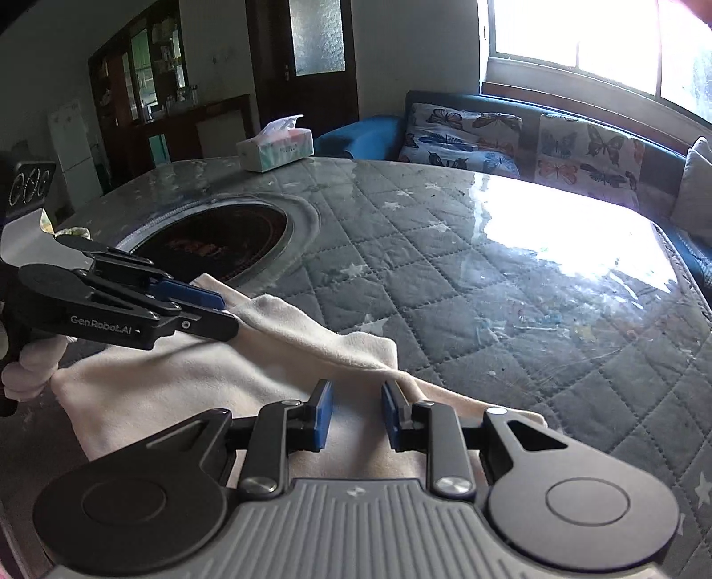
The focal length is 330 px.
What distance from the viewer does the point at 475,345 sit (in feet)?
0.694

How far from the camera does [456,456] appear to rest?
0.215 feet

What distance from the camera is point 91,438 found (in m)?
0.139

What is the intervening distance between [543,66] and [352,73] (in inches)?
54.39

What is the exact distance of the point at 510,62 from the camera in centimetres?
168.0

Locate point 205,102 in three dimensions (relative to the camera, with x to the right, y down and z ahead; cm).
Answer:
(-128.7, -175.4, 222.0)

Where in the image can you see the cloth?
(312, 339)

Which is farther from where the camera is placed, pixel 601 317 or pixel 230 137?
pixel 230 137

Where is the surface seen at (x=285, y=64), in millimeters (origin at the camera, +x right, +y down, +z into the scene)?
(-570, -1960, 2100)

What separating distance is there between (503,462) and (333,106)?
2.536 meters

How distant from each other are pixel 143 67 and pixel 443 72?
3802 mm

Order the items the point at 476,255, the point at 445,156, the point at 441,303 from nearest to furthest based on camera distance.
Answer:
the point at 441,303 → the point at 476,255 → the point at 445,156

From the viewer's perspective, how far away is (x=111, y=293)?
0.484ft

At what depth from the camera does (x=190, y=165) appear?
69.5cm

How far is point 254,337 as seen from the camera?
200 mm

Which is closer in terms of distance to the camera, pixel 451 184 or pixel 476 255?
pixel 476 255

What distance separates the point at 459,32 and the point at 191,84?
7.571 ft

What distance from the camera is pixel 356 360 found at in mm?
156
